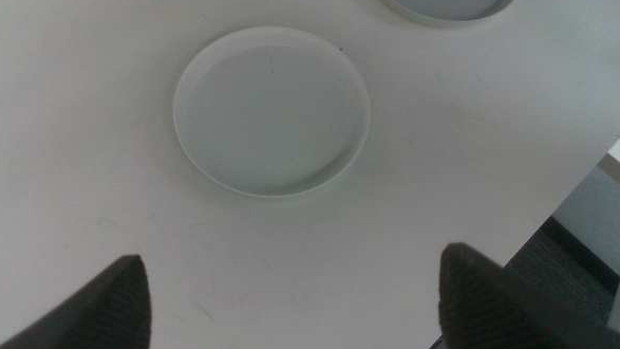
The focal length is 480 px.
How much further along its pointing direction must the tool tip go to reach the level of the white bowl @ 271,97?

The white bowl @ 271,97 is 37.5 centimeters ahead.

How far do I need to slide sideways to line up with the white bowl @ 271,97?

About 1.3 centimeters left.

